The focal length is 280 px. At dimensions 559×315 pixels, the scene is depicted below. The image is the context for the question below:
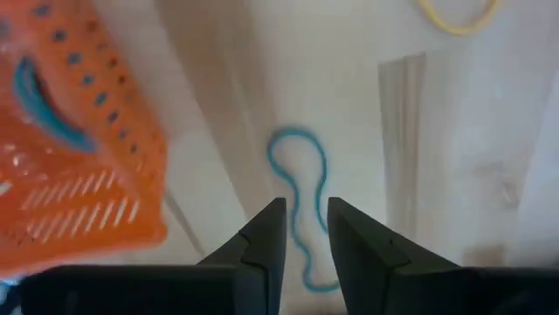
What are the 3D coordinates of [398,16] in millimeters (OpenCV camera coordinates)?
(52, -63, 123)

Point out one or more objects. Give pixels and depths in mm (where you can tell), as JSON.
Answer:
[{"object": "teal band", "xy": [298, 197]}, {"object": "orange bin", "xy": [75, 150], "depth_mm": 150}]

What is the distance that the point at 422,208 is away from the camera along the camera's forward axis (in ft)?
0.604

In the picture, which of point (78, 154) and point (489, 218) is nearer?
point (78, 154)

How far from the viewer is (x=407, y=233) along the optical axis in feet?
0.642

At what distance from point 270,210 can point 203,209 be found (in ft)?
0.320

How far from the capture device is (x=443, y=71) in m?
0.136

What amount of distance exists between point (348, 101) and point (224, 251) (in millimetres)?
104

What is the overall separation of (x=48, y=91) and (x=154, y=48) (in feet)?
0.183

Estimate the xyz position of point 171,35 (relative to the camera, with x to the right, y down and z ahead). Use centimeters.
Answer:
(-4.8, -5.5, 12.4)

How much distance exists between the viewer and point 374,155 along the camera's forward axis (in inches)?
6.33

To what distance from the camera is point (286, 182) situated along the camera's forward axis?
6.64 inches

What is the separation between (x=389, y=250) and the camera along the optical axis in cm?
6.6

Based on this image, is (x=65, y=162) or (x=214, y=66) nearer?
(x=214, y=66)

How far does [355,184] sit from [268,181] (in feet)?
0.171

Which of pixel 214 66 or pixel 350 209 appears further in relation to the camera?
pixel 214 66

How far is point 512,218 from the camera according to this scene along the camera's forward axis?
0.192 m

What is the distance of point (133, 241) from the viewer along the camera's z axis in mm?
110
